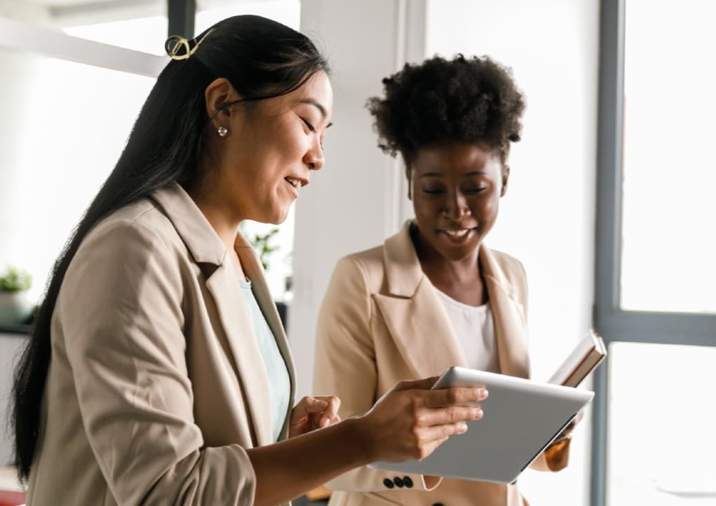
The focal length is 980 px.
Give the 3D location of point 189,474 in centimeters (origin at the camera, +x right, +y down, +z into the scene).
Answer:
(-19, 26, 116)

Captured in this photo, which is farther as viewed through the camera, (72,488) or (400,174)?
(400,174)

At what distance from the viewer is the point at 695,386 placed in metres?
4.03

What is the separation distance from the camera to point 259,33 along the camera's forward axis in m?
1.40

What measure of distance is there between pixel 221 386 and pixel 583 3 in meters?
3.30

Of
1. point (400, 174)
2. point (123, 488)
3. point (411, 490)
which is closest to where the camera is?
point (123, 488)

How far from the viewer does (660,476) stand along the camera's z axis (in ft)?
13.4

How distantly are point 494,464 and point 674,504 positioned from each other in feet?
8.53

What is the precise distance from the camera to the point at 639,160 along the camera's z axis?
13.8ft

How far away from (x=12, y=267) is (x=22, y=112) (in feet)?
2.60

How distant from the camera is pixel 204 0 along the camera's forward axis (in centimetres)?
437

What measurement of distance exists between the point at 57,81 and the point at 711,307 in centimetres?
313

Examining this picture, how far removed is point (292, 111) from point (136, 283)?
1.20 ft

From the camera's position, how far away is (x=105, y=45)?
2.84m

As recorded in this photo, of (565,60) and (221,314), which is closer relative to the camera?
(221,314)

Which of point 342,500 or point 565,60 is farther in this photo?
point 565,60

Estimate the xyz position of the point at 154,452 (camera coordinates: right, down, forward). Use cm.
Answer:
(-23, 23, 114)

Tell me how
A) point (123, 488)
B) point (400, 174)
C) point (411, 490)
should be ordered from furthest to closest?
point (400, 174) > point (411, 490) > point (123, 488)

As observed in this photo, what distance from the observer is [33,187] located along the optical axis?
474cm

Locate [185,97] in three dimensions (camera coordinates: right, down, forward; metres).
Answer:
(-0.24, -0.22, 1.39)

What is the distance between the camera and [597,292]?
4.24m

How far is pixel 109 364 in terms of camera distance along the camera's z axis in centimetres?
115

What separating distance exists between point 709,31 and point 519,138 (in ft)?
6.76
